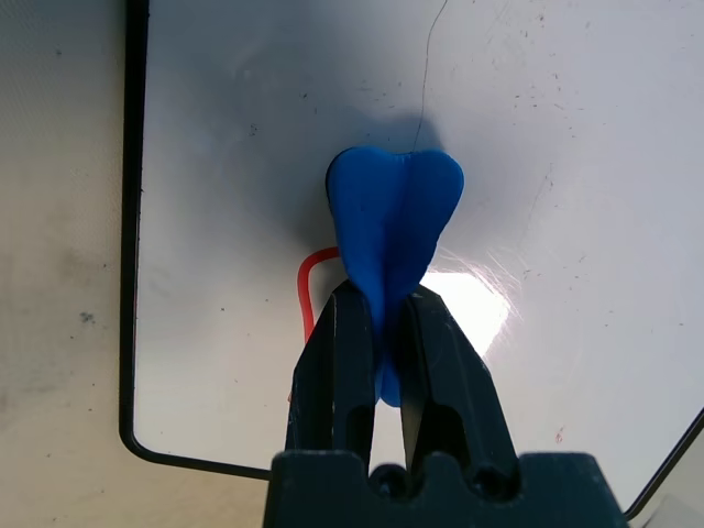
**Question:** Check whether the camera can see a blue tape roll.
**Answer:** no

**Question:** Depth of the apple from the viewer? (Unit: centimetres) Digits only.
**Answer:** not in the image

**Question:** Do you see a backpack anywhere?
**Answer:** no

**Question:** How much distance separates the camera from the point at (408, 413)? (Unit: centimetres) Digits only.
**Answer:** 9.7

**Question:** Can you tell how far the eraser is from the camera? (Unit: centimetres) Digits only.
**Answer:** 11.0

